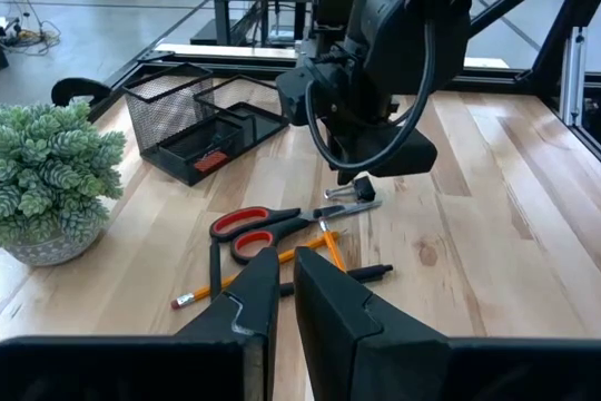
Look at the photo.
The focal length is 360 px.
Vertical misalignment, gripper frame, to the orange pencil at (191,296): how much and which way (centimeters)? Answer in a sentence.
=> Go 12.9 centimeters down.
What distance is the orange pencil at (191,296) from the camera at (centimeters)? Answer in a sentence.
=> The camera is 31.5 centimeters from the orange pencil at (191,296).
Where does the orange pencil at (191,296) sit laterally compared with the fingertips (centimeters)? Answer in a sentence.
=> It comes to 7.0 centimeters left.
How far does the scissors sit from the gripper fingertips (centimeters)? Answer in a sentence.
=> The gap is 27.1 centimeters.
